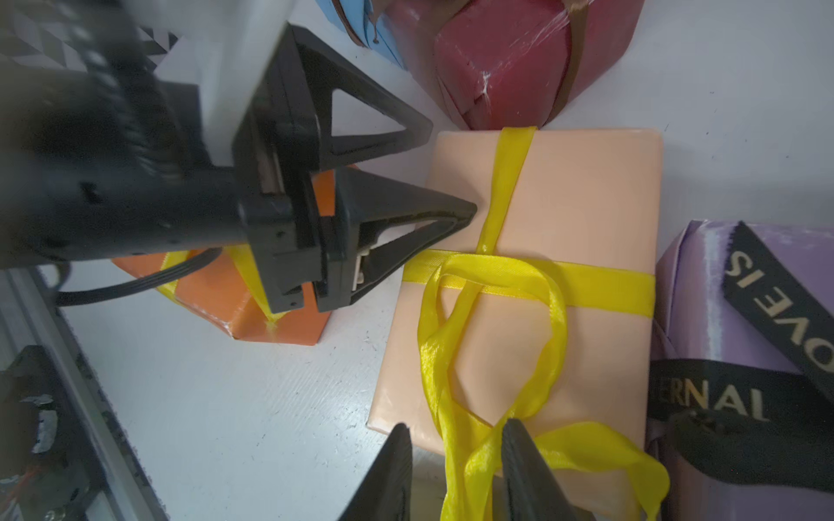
Still short of the lilac box at (x=702, y=330) after the jaws advance 0.057m straight ahead? -> No.
Can you tell me how I should move the hand, sideways, vertically and forward or back, to get to the yellow ribbon at (x=586, y=446)? Give it in metres. Reply in plain English. -> Move the gripper 0.057m to the right, 0.024m down and 0.014m forward.
How much reach is still needed along the approach axis to get level with the orange box at (x=212, y=291)? Give it in metres. Reply in plain English. -> Around 0.092m forward.
